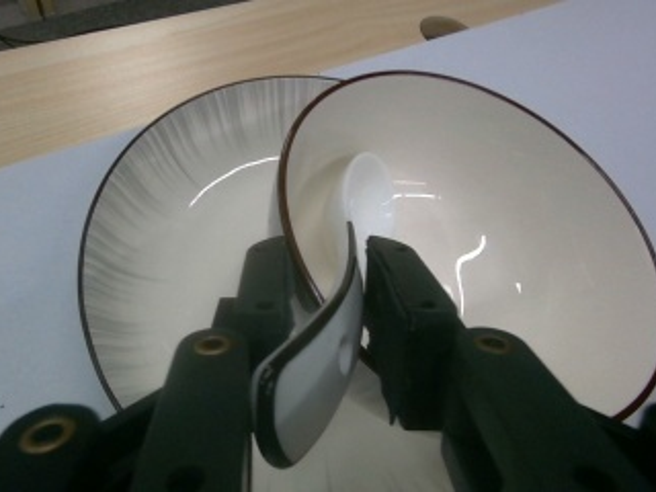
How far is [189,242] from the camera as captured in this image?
6.74 inches

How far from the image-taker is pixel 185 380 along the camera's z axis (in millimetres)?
61

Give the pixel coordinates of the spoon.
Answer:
(316, 359)

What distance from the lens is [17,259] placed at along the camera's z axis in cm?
15.5

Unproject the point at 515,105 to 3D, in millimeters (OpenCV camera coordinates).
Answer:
(64, -49, 161)

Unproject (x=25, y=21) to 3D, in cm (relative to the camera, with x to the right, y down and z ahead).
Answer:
(-81.9, -61.0, 112.3)

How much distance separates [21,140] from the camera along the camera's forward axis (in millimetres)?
208

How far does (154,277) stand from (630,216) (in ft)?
0.515

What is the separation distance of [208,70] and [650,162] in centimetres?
28.0

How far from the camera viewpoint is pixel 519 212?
169mm

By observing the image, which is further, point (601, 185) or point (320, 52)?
point (320, 52)

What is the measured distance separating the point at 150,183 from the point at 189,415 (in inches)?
5.05

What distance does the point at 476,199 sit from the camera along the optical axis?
0.175 metres

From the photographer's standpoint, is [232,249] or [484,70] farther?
[484,70]

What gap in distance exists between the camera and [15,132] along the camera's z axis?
20.9 centimetres

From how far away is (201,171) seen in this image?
0.600ft

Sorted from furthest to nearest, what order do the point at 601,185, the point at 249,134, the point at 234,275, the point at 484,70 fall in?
the point at 484,70, the point at 249,134, the point at 234,275, the point at 601,185
